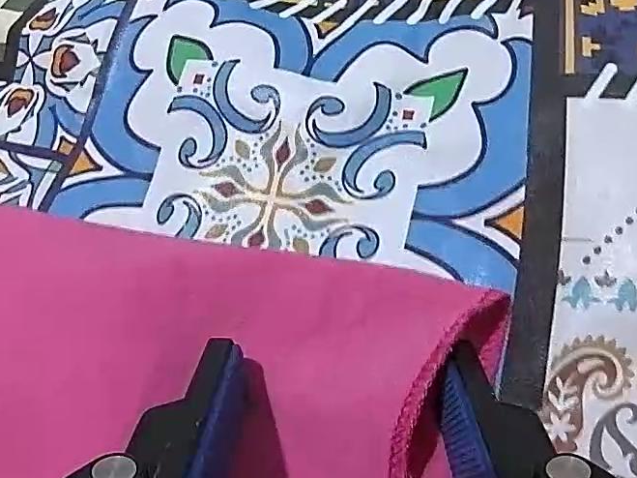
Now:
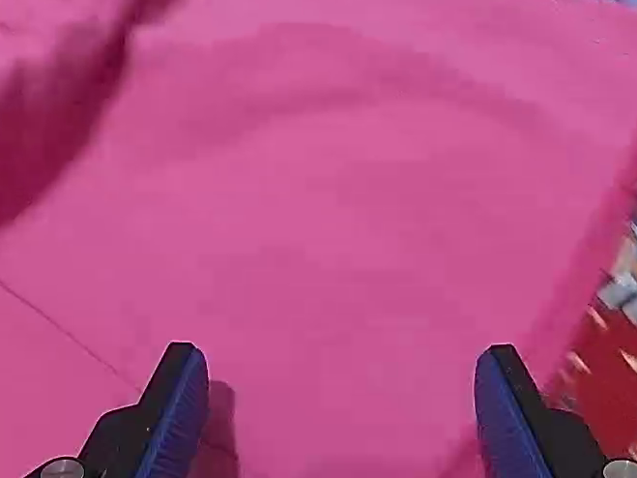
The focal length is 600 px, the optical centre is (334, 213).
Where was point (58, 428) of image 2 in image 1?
out of view
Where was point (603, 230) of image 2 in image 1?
out of view
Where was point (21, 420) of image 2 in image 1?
out of view
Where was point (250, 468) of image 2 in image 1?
out of view
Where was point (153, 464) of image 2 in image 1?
on the gripper
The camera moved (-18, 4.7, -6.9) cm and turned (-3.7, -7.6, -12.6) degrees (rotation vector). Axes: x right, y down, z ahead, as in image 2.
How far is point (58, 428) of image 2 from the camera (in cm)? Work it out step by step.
Match in image 1: out of view, so can't triangulate
Estimated depth ≈ 12.9 cm
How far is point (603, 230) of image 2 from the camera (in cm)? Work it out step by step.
Match in image 1: out of view, so can't triangulate
Estimated depth ≈ 17.1 cm
